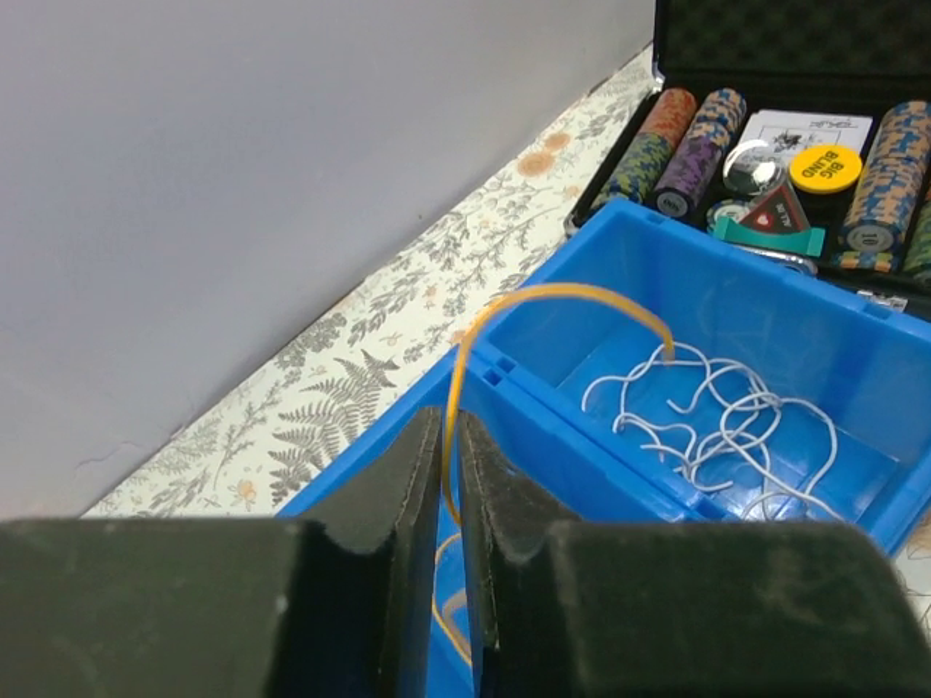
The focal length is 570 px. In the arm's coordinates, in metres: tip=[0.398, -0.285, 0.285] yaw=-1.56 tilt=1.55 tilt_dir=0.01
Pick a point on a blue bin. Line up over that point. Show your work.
Blue bin: pixel (822, 345)
Spot straight below the gripper: (574, 638)
Error right in the image ≈ 0.166 m
Error up in the image ≈ 0.125 m
Image right, in the arm's axes = (cos(yaw), sin(yaw)) = (cos(-1.56), sin(-1.56)) = (0.011, -1.000)
Image up, in the arm's axes = (-sin(yaw), cos(yaw)) = (1.000, 0.011)
Move = error right × image right + error up × image up = 0.166 × (0.011, -1.000) + 0.125 × (1.000, 0.011) = (0.127, -0.165) m
New position = tip + move = (0.398, -0.285) + (0.127, -0.165) = (0.525, -0.450) m
Length of the move = √(0.127² + (-0.165)²) = 0.208 m
Lined up already (within 0.02 m)? 0.208 ≥ 0.02, so no
